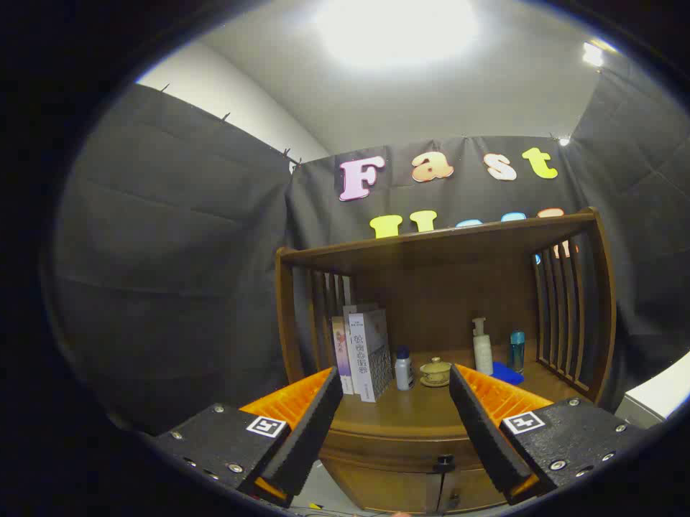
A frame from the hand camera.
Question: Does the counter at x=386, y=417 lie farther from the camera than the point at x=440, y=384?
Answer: no

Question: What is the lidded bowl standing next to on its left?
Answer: It is next to a small white bottle with a dark cap.

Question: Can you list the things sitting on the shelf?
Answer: Books, bottles, a lidded bowl and a flat blue item

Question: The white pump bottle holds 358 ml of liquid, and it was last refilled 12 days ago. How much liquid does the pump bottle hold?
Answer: 358 ml

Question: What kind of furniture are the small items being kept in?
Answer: They are standing in an open wooden cabinet with slatted sides.

